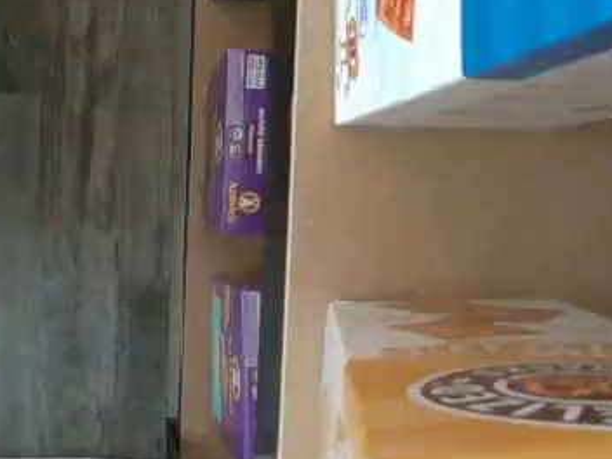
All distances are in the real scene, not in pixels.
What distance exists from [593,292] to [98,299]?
753 millimetres

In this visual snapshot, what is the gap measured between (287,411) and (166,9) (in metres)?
0.774

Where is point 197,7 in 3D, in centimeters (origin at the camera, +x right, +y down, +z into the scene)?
(-10.1, -20.6, 98.3)

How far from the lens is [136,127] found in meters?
1.042

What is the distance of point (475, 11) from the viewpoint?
0.639ft

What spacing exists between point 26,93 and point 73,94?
43 mm

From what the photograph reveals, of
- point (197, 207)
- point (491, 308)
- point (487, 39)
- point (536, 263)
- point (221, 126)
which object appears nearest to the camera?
point (487, 39)

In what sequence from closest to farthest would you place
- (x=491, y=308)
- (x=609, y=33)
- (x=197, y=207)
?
(x=609, y=33) → (x=491, y=308) → (x=197, y=207)

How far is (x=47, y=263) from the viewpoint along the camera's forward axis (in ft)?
3.376

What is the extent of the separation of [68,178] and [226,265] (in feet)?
0.589

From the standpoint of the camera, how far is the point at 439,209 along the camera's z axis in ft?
1.112

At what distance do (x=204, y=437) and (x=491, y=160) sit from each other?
702 mm

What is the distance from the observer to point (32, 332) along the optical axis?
102.7 centimetres

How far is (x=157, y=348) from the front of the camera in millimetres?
1049

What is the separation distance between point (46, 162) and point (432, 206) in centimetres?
74.9

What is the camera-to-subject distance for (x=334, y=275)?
0.335 metres

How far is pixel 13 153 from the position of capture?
102.2 cm

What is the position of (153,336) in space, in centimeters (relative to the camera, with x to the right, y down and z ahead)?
(-14.9, 10.5, 104.8)

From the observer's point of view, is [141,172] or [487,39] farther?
[141,172]

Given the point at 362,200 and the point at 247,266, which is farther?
the point at 247,266

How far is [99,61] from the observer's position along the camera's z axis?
1035mm

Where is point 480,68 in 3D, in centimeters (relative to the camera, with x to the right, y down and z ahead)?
(3.2, -3.0, 19.3)

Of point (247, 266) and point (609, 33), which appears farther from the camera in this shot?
point (247, 266)
